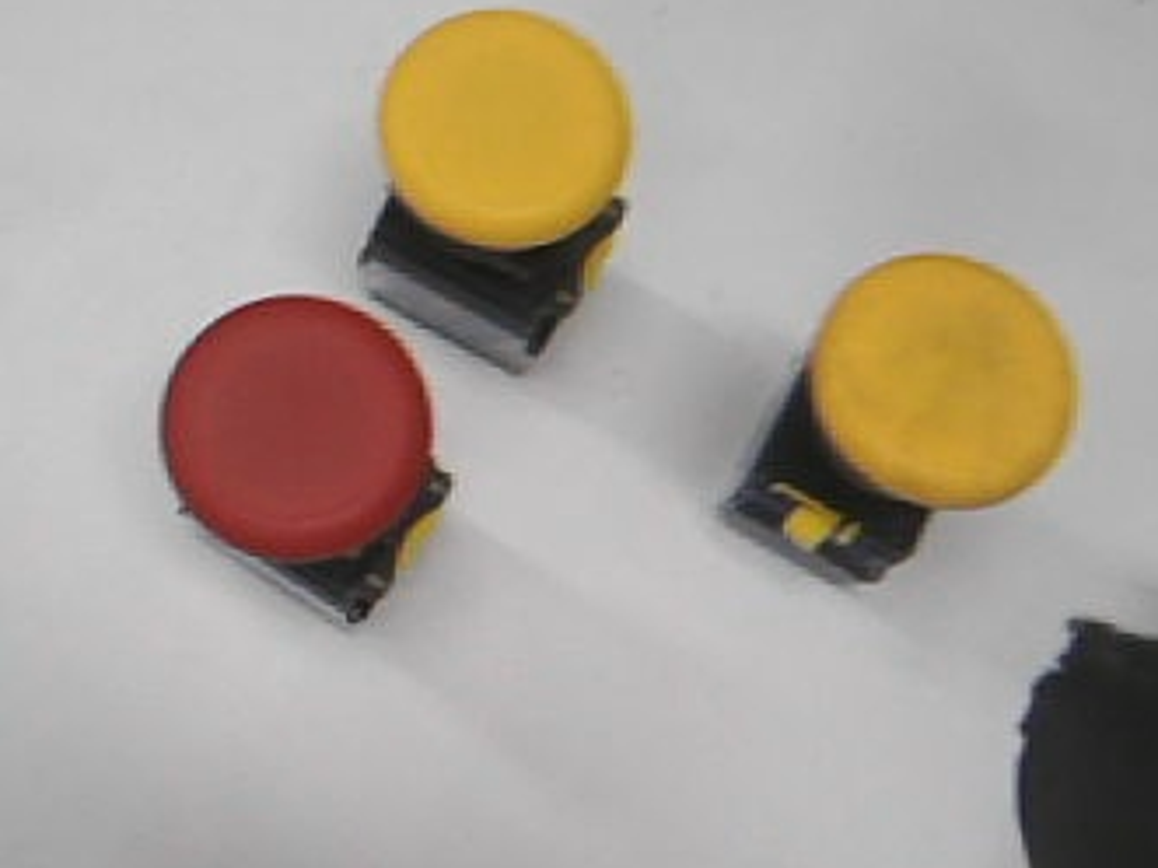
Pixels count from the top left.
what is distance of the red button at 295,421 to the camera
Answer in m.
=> 0.239
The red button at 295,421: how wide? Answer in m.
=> 0.037
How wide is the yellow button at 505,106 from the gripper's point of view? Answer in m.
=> 0.037
